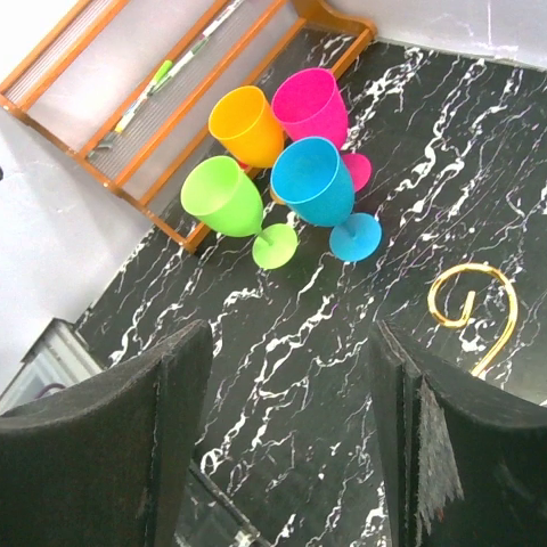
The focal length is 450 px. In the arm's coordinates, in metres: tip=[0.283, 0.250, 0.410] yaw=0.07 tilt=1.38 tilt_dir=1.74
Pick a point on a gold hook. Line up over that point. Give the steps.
Gold hook: pixel (454, 324)
Where the gripper would land: (458, 449)
Offset right in the image ≈ 0.016 m
Offset up in the image ≈ 0.136 m
Image right, in the arm's axes = (cos(yaw), sin(yaw)) = (cos(0.07), sin(0.07)) = (0.998, 0.070)
Image up, in the arm's axes = (-sin(yaw), cos(yaw)) = (-0.070, 0.998)
Move = offset right × image right + offset up × image up = 0.016 × (0.998, 0.070) + 0.136 × (-0.070, 0.998) = (0.006, 0.137) m
Target = tip + move = (0.283, 0.250) + (0.006, 0.137) = (0.289, 0.387) m
Length of the move = √(0.006² + 0.137²) = 0.137 m
Lined up before the move (within 0.02 m)? 0.137 ≥ 0.02, so no
